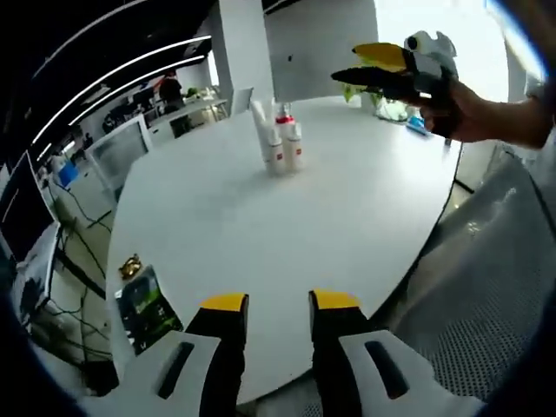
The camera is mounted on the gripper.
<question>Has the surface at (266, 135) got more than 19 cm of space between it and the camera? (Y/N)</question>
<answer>Y</answer>
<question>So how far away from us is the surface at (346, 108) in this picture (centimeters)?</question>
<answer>Approx. 98.4 cm</answer>
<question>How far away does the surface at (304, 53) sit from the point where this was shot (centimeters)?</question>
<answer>Approx. 227.7 cm</answer>
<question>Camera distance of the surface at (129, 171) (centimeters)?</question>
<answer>Approx. 68.6 cm</answer>
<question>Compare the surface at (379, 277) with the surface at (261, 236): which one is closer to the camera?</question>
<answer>The surface at (379, 277)</answer>
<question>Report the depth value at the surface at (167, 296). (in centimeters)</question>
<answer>Approx. 22.8 cm</answer>
